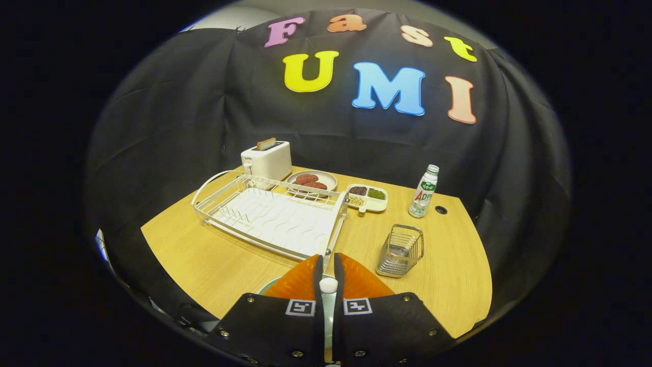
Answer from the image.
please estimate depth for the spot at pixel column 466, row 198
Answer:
71.3 centimeters
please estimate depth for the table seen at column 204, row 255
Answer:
29.0 centimeters
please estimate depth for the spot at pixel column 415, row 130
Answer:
67.2 centimeters
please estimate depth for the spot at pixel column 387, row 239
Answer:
31.9 centimeters
